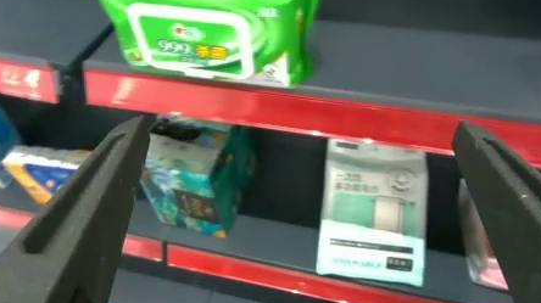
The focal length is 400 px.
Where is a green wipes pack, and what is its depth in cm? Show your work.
Location: (201, 17)
Edges: (109, 16), (310, 25)
Size in pixels = √((310 − 109)² + (25 − 16)²) = 201 px
True size ≈ 17.8 cm
Distance from the camera = focal length × true size / size in pixels = 400 × 17.8 / 201 = 35.4 cm
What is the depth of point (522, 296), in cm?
9.1
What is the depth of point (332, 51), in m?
0.426
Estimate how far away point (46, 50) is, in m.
0.423
